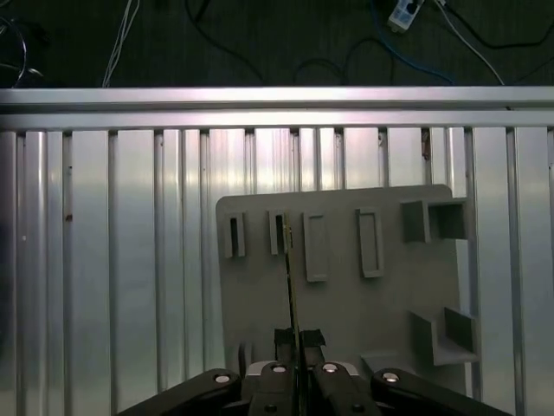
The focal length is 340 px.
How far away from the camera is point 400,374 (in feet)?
0.358

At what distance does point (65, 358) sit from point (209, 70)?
1.069 m

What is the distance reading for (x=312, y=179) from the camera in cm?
30.5

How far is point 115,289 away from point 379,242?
231 mm

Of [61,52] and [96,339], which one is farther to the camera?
[61,52]

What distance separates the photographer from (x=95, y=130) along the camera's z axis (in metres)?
0.301

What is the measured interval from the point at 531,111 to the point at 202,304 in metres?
0.353

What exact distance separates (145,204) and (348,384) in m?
0.248

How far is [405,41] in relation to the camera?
1.185 meters

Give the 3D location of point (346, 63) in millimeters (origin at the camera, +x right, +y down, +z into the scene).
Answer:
(242, -513, 1178)

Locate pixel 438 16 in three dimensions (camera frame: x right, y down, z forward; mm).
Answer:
(569, -690, 1192)

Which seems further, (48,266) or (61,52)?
(61,52)

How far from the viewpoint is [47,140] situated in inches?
11.79

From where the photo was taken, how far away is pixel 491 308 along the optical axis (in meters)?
0.307

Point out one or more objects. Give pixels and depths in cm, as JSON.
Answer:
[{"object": "grey holder block", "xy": [363, 303], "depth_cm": 29.5}]

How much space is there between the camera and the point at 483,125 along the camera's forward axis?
0.313 m

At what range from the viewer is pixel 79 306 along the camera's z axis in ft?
0.968
